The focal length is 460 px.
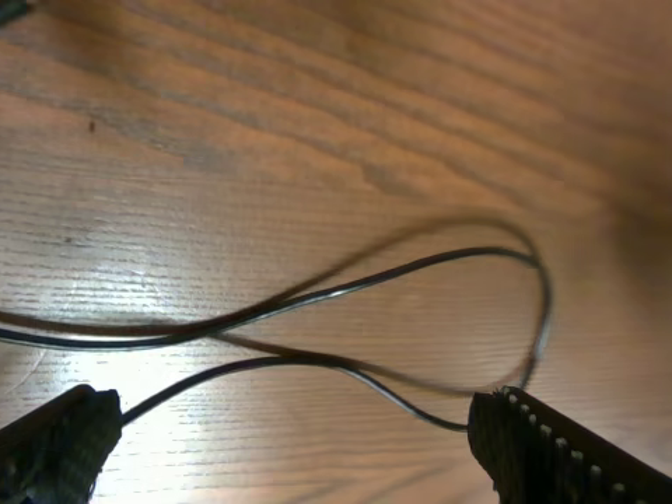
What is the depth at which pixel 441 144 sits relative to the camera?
221 millimetres

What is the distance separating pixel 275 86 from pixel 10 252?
118 millimetres

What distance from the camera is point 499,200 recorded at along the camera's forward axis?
0.249 meters

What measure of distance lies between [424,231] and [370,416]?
0.375 feet

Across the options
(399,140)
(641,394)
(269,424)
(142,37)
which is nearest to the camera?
(142,37)

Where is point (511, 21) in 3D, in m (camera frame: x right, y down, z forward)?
(0.079, -0.105, 0.213)

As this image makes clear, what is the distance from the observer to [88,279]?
0.173 m

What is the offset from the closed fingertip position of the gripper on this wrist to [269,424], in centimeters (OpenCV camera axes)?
(-2.7, 5.8, 14.4)

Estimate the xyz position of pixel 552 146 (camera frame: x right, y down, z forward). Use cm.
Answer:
(11.5, -5.6, 25.1)

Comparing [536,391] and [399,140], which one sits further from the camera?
[536,391]

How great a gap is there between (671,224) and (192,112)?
32.0cm

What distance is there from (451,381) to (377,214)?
0.130 meters

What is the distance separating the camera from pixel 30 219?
156 millimetres

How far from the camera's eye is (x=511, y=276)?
0.903 feet

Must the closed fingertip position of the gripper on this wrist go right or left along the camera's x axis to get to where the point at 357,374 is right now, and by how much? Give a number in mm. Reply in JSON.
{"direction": "right", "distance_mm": 20}

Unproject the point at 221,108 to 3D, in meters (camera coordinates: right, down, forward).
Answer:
(-0.044, -0.055, 0.172)

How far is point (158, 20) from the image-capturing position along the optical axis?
0.501 ft

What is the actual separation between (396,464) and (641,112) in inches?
10.03

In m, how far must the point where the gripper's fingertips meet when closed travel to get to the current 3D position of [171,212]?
0.112

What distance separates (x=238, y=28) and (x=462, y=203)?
0.138 metres

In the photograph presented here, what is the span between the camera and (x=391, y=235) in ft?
0.747

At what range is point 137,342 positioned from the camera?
7.50 inches

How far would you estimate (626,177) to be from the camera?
0.935ft

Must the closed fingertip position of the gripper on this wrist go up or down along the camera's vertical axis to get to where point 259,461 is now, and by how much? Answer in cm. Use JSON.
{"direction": "down", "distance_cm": 8.1}

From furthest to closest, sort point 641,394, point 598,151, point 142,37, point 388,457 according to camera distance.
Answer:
point 641,394 → point 388,457 → point 598,151 → point 142,37

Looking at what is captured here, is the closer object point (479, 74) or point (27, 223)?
point (27, 223)

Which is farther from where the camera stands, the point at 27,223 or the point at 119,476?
the point at 119,476
